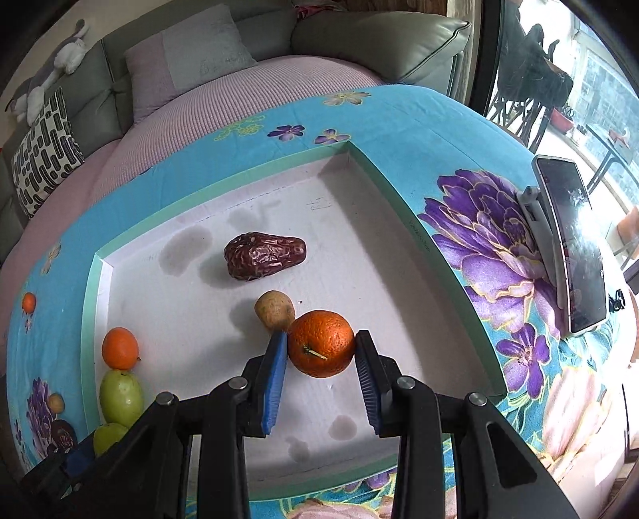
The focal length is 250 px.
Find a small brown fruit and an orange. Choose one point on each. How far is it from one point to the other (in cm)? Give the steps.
Small brown fruit: at (274, 310), depth ≈ 14.1 cm
Orange: at (321, 347), depth ≈ 11.1 cm
Offset across the image ≈ 3.0 cm
Depth offset = 14.1 − 11.1 = 3.0 cm
Total distance = √(offset across the image² + depth offset²) = √(3.0² + 3.0²) = 4.2 cm
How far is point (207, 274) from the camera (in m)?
0.186
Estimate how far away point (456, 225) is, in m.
0.181
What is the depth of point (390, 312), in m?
0.155
